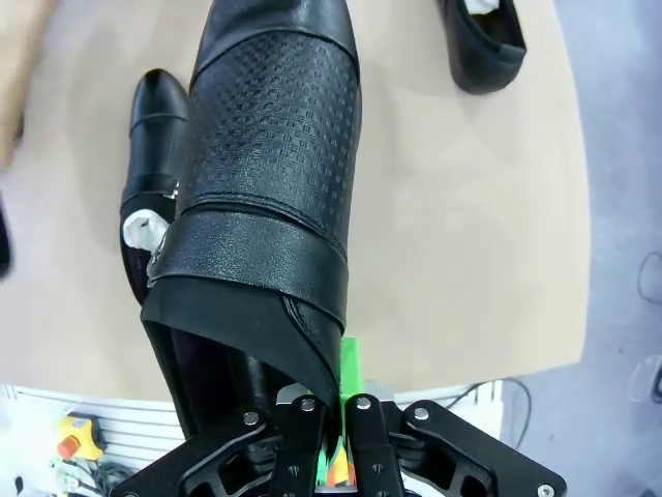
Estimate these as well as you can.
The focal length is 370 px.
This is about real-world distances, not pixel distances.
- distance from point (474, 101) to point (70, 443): 84.4 centimeters
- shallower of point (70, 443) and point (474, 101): point (474, 101)
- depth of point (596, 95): 118.7 centimeters
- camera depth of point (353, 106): 13.7 centimeters
